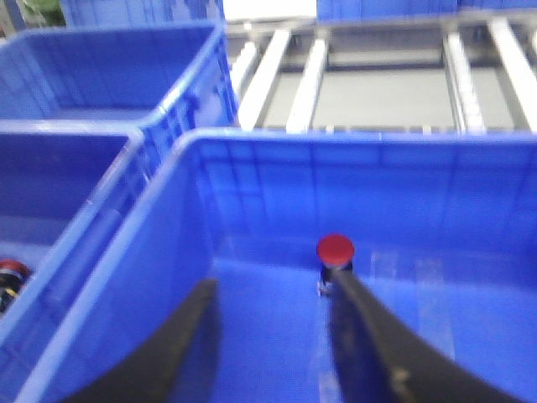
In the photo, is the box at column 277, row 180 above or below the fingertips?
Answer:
above
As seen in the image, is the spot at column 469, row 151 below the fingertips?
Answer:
no
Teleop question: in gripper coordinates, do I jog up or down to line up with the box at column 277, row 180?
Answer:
down
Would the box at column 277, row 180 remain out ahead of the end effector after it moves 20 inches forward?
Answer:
no
